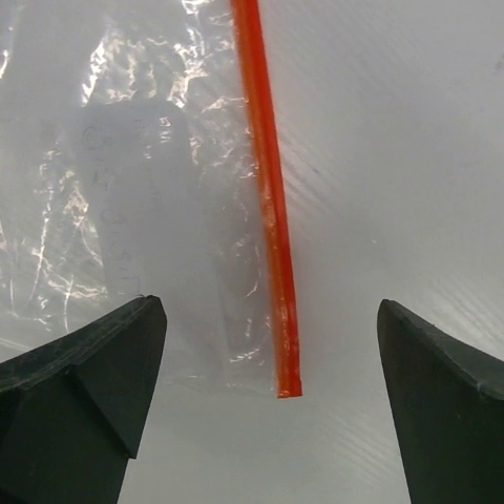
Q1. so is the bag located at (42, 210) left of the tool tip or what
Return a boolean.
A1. True

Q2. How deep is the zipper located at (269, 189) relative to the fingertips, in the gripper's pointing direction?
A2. 86mm.

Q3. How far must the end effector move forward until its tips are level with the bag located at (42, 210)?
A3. 67mm.

